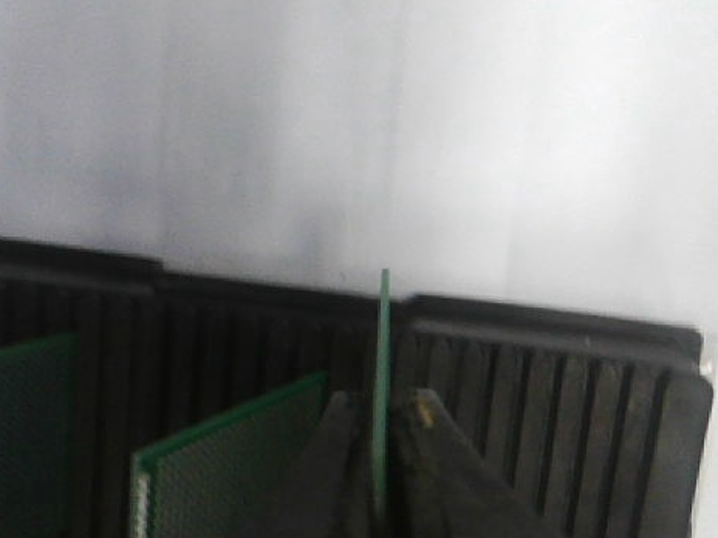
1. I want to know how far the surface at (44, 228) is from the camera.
Depth: 26.4 cm.
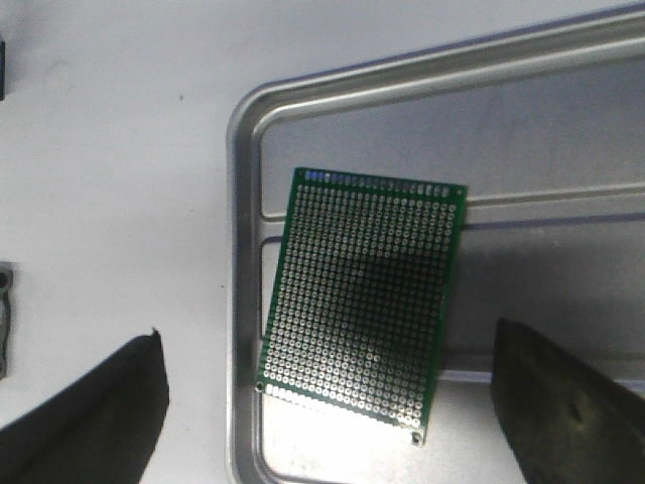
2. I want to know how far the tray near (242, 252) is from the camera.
Depth: 18.2 cm.
